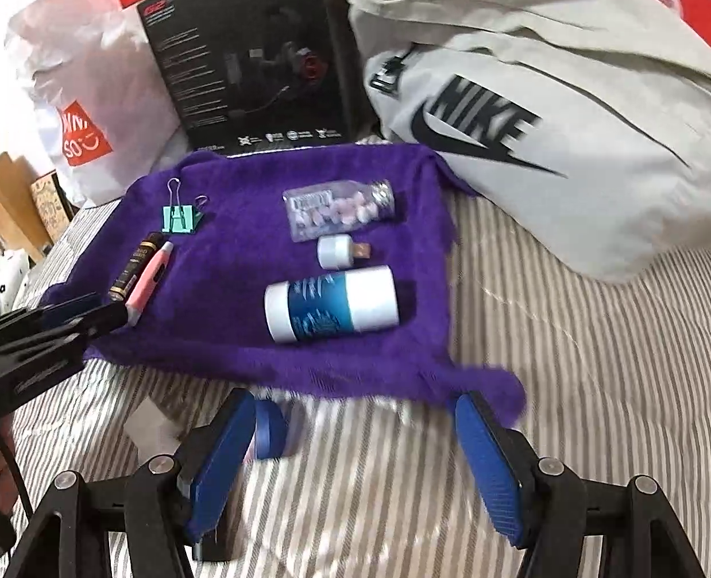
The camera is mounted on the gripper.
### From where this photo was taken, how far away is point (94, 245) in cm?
28.8

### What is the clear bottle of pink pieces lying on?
It is lying on the purple cloth.

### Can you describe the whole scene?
A purple cloth is spread on a striped fabric surface, with several small items on it, including a clip, two pen-like sticks and two bottles. Behind it are a white plastic bag, a black box and a pale bag with a sports logo. Black gripper parts with blue pads show at the bottom of the view.

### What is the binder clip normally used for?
Holding sheets of paper together.

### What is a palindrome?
A palindrome is a word or phrase that reads the same forwards and backwards.

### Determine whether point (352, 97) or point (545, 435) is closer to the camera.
point (545, 435)

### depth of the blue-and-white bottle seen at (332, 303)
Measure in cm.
19.4

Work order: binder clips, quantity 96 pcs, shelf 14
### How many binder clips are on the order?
The order lists 96 pcs of binder clips.

